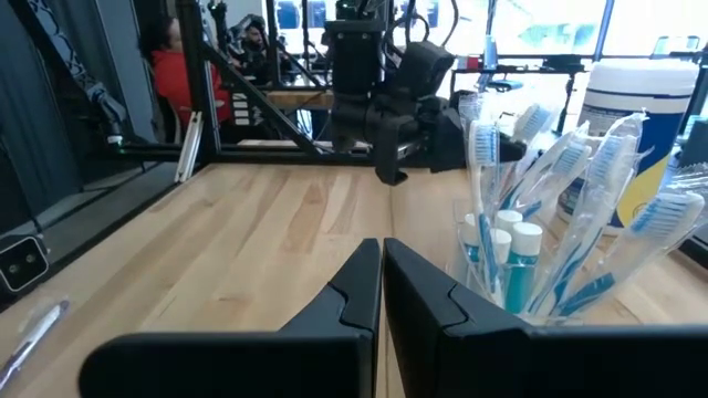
camera to the spot at pixel <19, 293> distance pls
=> 35.0 centimetres
camera to the spot at pixel <206, 238> distance pls
=> 46.4 centimetres
camera to the spot at pixel <133, 301> distance pls
=> 34.9 centimetres
